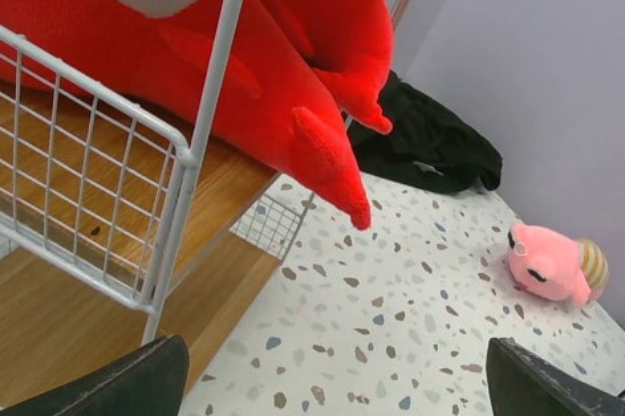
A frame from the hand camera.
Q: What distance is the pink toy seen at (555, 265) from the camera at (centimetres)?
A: 69.9
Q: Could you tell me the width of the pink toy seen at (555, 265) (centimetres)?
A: 8.9
